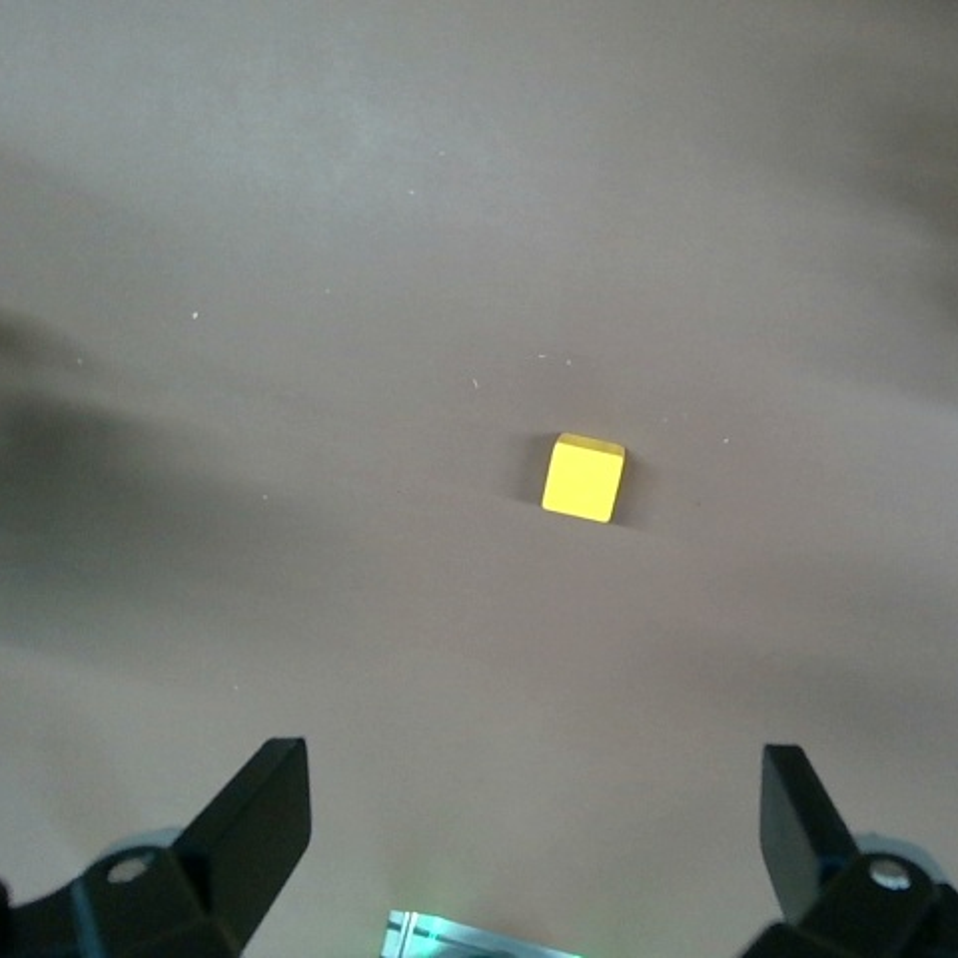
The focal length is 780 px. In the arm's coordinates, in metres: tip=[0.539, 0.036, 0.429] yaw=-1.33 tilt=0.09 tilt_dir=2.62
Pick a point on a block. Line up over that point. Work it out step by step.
Block: at (585, 468)
Spot straight below the gripper: (607, 467)
Offset right in the image ≈ -0.016 m
Offset up in the image ≈ 0.000 m
Image right, in the arm's axes = (cos(yaw), sin(yaw)) = (cos(-1.33), sin(-1.33)) = (0.238, -0.971)
Image up, in the arm's axes = (-sin(yaw), cos(yaw)) = (0.971, 0.238)
Move = offset right · image right + offset up · image up = -0.016 · (0.238, -0.971) + 0.000 · (0.971, 0.238) = (-0.004, 0.016) m
Target = tip + move = (0.539, 0.036) + (-0.004, 0.016) = (0.535, 0.052) m
Length of the move = √((-0.004)² + 0.016²) = 0.016 m
Lined up already (within 0.02 m)? 0.016 < 0.02, so yes
